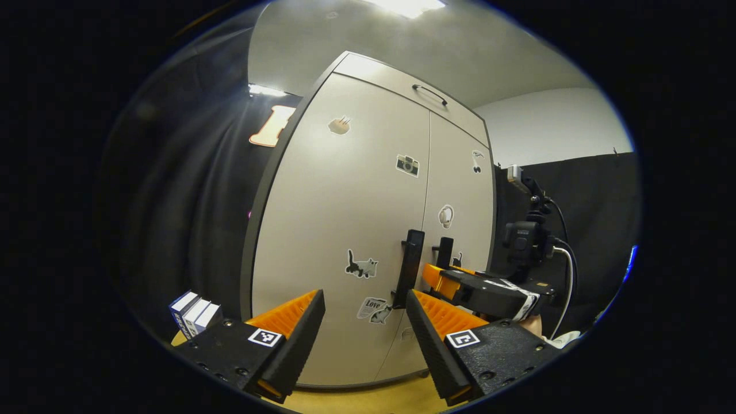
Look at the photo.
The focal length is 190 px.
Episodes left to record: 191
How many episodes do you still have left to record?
I have 191 episodes left to record.
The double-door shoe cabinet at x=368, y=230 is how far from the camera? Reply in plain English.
Estimated at 274 millimetres.
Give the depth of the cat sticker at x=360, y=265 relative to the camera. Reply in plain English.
Roughly 263 millimetres.
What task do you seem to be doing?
Opening or closing the cabinet doors
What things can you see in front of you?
Cabinet, stickers, black handles, grippers, dark curtain, books
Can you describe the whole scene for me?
A pale cabinet with two doors and a top drawer stands in front of dark drapes, with several stickers on its front. My black and orange gripper jaws reach toward it from the bottom of the view, and another black and orange device is near the door handles on the right. A few book-like items with blue and white covers sit at the lower left.
